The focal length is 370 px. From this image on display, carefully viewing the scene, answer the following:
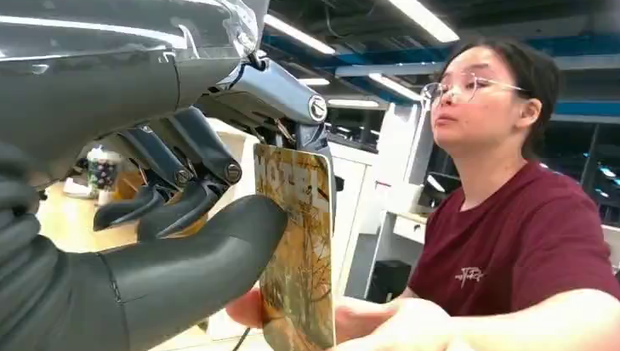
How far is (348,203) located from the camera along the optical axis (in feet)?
1.665

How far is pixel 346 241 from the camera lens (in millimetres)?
521

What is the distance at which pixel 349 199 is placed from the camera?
1.661 feet

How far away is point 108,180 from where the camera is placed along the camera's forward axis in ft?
3.545

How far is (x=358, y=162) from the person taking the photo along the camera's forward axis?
494 mm
